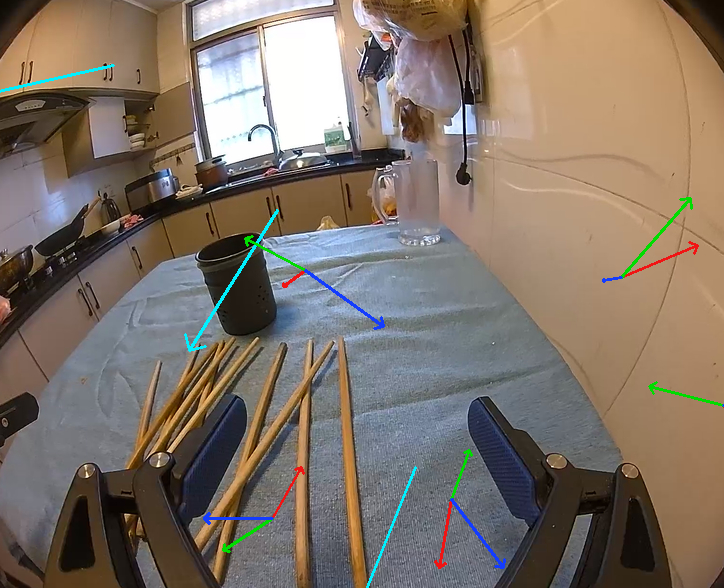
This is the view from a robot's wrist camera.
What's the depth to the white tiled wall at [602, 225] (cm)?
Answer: 27.5 cm
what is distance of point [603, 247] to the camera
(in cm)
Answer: 28.1 cm
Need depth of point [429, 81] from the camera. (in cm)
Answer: 59.0 cm
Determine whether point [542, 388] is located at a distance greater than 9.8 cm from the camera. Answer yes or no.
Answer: yes
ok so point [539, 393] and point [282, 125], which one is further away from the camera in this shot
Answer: point [282, 125]
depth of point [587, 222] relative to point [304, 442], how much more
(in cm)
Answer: 10.9 cm
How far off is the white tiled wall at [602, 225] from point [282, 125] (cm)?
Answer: 211.5 cm
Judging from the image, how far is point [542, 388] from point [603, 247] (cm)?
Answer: 22.4 cm
